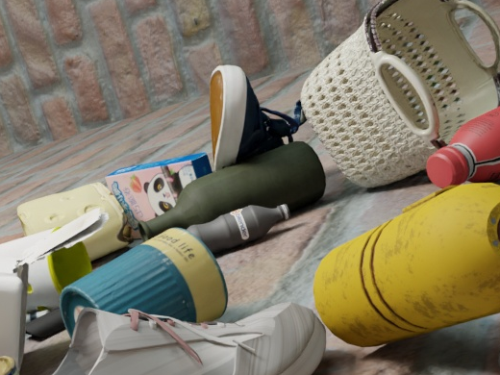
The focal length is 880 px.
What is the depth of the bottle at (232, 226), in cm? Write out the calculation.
Opposite edges: (199, 239), (288, 207)
True size: about 9.8 cm
Size in the image = sqrt((288 - 199)^2 + (239 - 207)^2) = 95 px
Distance from the camera = focal length * true size / size in the image = 880 * 9.8 / 95 = 90.8 cm
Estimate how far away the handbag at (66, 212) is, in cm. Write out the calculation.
Opposite edges: (24, 234), (123, 207)
True size: about 12.4 cm
Size in the image = sqrt((123 - 24)^2 + (234 - 207)^2) = 103 px
Distance from the camera = focal length * true size / size in the image = 880 * 12.4 / 103 = 105.9 cm
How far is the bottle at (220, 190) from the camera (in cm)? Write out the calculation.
Opposite edges: (142, 235), (322, 165)
True size: about 21.1 cm
Size in the image = sqrt((322 - 142)^2 + (235 - 165)^2) = 193 px
Distance from the camera = focal length * true size / size in the image = 880 * 21.1 / 193 = 96.2 cm
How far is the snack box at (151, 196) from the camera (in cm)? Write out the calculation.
Opposite edges: (120, 204), (206, 152)
True size: about 12.1 cm
Size in the image = sqrt((206 - 120)^2 + (204 - 152)^2) = 100 px
Distance from the camera = focal length * true size / size in the image = 880 * 12.1 / 100 = 106.5 cm
